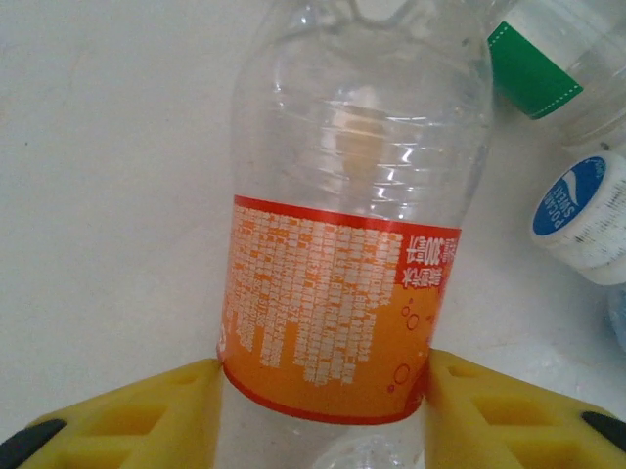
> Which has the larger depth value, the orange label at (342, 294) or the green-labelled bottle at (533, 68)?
The green-labelled bottle is the farther one.
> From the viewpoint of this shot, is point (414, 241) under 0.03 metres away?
no
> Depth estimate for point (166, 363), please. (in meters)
0.132 metres or so.
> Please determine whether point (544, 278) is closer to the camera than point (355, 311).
no
